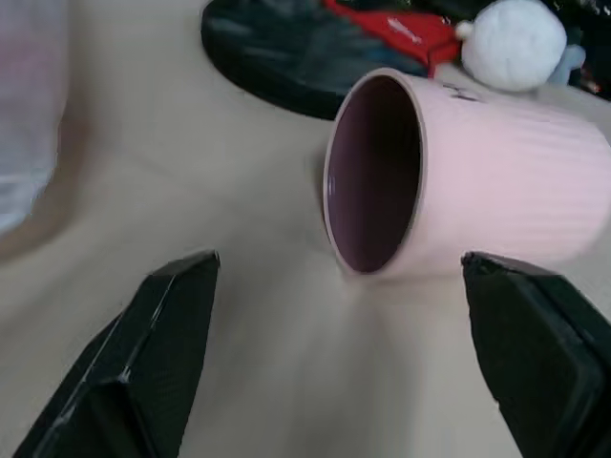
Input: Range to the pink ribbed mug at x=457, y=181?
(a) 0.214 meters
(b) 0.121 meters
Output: (b) 0.121 meters
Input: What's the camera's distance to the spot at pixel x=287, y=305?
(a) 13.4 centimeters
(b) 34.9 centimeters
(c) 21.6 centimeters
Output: (a) 13.4 centimeters
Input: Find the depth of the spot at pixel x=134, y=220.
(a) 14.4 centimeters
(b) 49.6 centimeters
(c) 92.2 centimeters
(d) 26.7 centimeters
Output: (a) 14.4 centimeters
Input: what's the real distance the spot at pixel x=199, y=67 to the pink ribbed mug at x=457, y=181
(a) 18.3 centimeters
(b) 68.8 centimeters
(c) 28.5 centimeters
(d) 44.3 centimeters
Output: (a) 18.3 centimeters
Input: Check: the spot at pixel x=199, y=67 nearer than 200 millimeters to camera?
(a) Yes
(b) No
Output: (b) No
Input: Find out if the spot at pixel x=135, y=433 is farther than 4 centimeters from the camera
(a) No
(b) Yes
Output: (b) Yes
